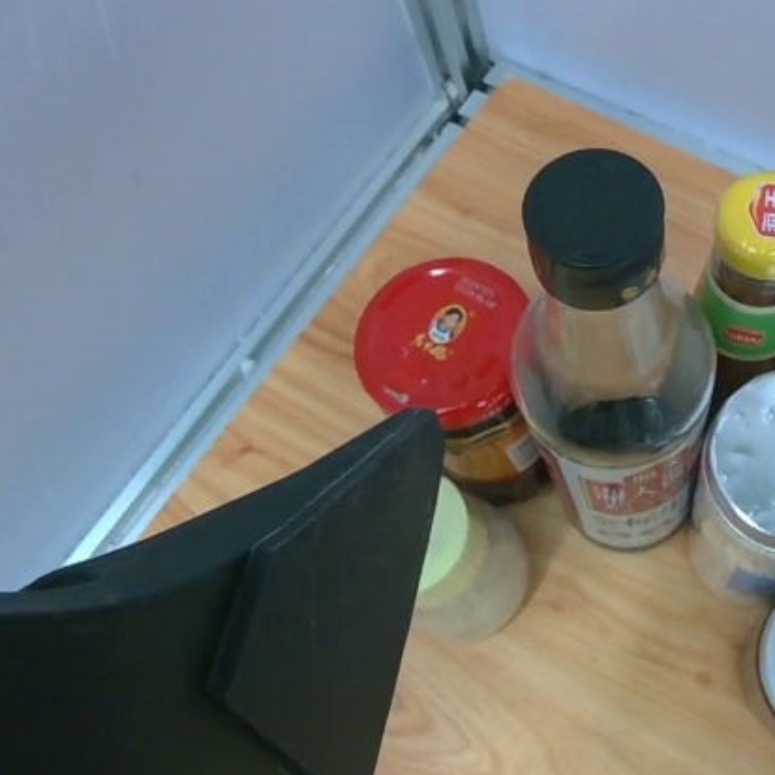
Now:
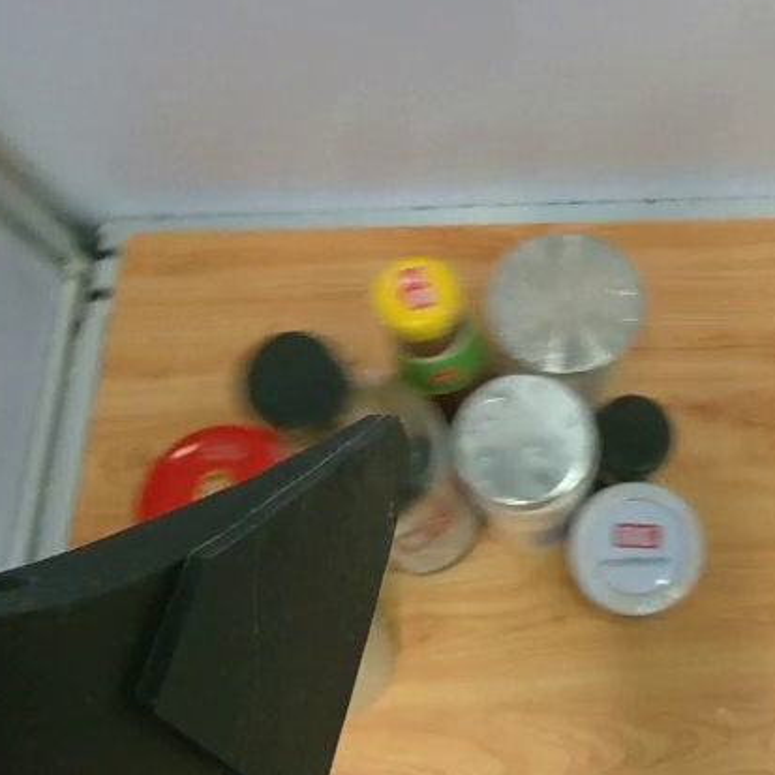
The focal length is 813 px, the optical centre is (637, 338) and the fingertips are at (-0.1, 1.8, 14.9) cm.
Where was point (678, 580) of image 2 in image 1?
out of view
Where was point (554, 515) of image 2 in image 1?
[772, 564]
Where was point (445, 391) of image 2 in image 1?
[734, 355]
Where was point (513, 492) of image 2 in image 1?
[753, 507]
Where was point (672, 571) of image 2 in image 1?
out of view
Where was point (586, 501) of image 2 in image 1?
out of view
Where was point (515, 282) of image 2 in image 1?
out of view
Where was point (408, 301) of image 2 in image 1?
[758, 220]
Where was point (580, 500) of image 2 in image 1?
out of view
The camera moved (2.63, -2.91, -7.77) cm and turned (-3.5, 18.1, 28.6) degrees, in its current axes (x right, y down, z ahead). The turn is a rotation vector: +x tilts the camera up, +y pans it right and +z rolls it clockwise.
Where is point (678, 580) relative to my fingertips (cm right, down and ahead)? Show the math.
In image 1: out of view, so can't triangulate
Estimated depth ~ 37.3 cm
Right of the camera = (x - centre x) * depth / focal length = (678 - 637) * 37.3 / 813 = 1.9 cm
Down from the camera = (y - centre y) * depth / focal length = (580 - 338) * 37.3 / 813 = 11.1 cm
Offset = (right, down, depth) - fingertips = (1.9, 11.1, 37.3) - (-0.1, 1.8, 14.9) = (2.0, 9.3, 22.4) cm
Would the fingertips close on that exact spot? no
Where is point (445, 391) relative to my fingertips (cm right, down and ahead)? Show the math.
In image 1: (734, 355)
Lens distortion: small
Corrected for the turn = (734, 355) rotated by (3.5, -18.1, -28.6) degrees = (469, 322)
Shift in y = 322 - 391 = -69 px
Pixels from centre = 322 - 338 = -16 px
Depth = (focal length * move down - pixels from centre * move ahead) / shift = (813 * (-2.91) - (-16) * (-7.77)) / (-69) = (-2365.83 - 124.32) / (-69) = -2490.15 / (-69) = 36.1 cm
Right of the camera = (x - centre x) * depth / focal length = (445 - 637) * 36.1 / 813 = -8.5 cm
Down from the camera = (y - centre y) * depth / focal length = (391 - 338) * 36.1 / 813 = 2.4 cm
Offset = (right, down, depth) - fingertips = (-8.5, 2.4, 36.1) - (-0.1, 1.8, 14.9) = (-8.4, 0.6, 21.2) cm
Would the fingertips close on that exact spot? no
